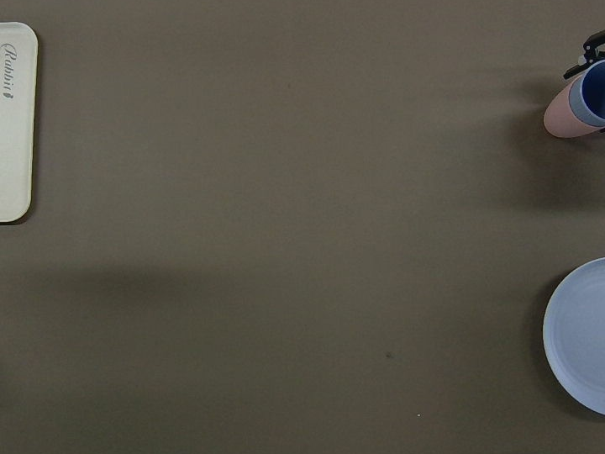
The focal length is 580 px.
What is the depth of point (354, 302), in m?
0.843
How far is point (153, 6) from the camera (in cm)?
89.3
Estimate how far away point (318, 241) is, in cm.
85.2
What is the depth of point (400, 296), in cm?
84.3
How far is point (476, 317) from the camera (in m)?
0.843
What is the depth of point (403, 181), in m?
0.866
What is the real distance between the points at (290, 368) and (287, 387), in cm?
2.7
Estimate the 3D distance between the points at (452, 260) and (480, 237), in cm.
5.3
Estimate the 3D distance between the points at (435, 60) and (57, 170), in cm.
59.8
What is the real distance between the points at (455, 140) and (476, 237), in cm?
14.9
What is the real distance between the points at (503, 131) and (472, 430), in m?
0.443
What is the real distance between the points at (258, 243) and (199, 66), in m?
0.287
